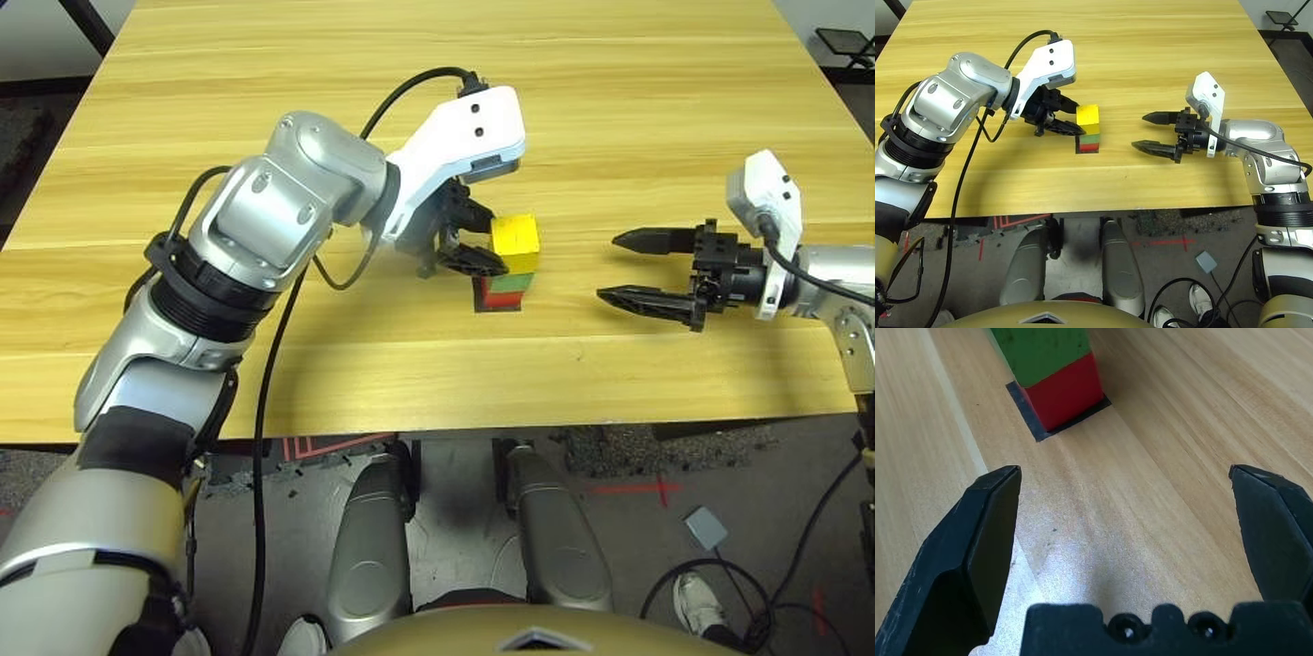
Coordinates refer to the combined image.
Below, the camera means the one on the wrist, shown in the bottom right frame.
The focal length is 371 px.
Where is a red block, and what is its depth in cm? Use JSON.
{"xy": [1065, 393], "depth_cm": 19.5}
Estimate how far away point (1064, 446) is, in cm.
20.6
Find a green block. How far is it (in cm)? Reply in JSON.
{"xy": [1041, 329], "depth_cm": 15.8}
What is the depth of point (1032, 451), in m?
0.208
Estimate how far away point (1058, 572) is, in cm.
17.1
